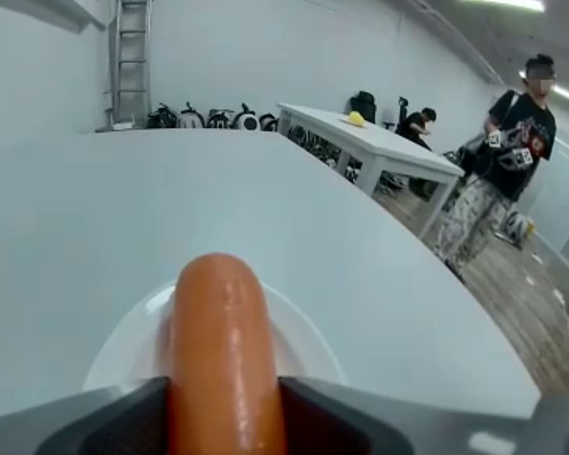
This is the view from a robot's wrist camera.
Question: Depth reading at point (122, 254)?
Answer: 147 mm

Question: Which one is deeper in the image, point (304, 49) or point (235, 219)?
Answer: point (304, 49)

Question: How far does point (304, 49) sit from point (138, 55)?
Answer: 2197 mm

Question: What depth does the camera see point (138, 55) at?
Answer: 2182 mm

Question: How far away from the viewer does point (302, 63) sit?
Answer: 3205 mm

Question: how far apart point (122, 254) and point (235, 219)
Answer: 107 mm

Question: Depth of point (311, 260) from the viewer?
Answer: 201 mm

